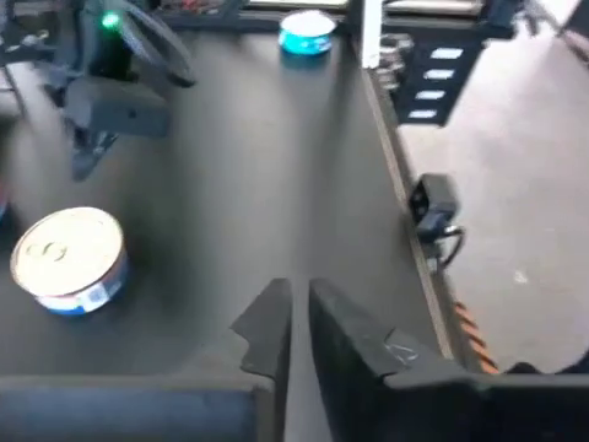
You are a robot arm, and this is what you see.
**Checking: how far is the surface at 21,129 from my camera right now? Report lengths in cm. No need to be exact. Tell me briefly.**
46 cm, roughly.

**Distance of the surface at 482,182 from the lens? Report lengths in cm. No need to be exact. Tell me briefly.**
Approximately 169 cm.

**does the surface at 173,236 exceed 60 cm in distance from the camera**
No.

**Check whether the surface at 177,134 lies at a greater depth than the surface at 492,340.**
No.

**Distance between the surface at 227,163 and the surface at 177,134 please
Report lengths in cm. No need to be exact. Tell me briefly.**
They're about 8 cm apart.

